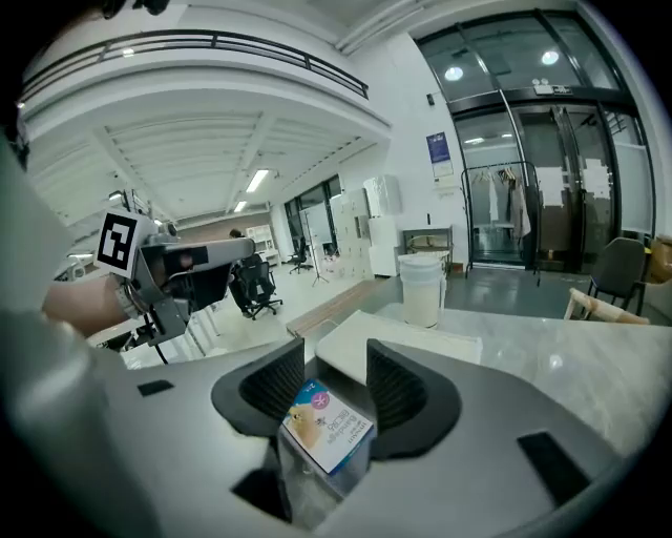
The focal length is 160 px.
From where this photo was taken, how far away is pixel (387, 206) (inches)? 92.5 inches.
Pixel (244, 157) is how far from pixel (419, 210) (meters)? 3.049 meters.
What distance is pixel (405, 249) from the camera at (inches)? 94.9 inches.
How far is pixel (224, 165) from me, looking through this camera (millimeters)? 2273 millimeters.
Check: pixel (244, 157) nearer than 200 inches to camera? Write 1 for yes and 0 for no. 1
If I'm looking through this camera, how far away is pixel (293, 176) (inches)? 154.4 inches.
